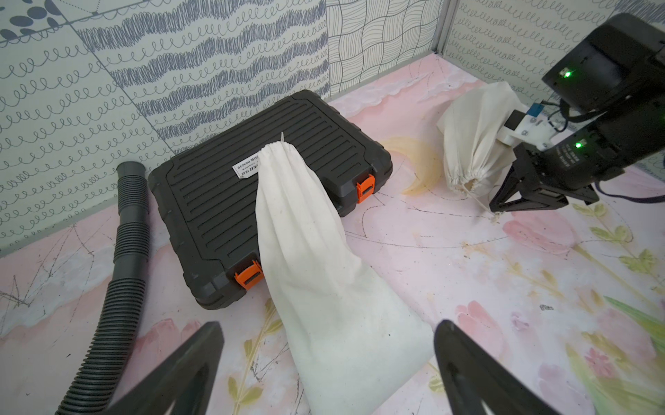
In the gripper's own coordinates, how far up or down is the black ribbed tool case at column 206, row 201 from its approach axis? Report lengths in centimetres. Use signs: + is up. -8.0
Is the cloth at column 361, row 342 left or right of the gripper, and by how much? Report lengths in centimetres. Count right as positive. +3.5
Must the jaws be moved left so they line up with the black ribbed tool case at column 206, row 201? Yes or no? yes
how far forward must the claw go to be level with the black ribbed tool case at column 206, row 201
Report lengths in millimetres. 273
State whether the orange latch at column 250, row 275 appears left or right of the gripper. left
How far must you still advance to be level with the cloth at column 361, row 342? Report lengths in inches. 3.7
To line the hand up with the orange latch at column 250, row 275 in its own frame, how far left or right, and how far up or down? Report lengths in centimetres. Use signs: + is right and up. (-11.0, -14.9)
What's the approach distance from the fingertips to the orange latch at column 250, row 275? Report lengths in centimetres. 19.0
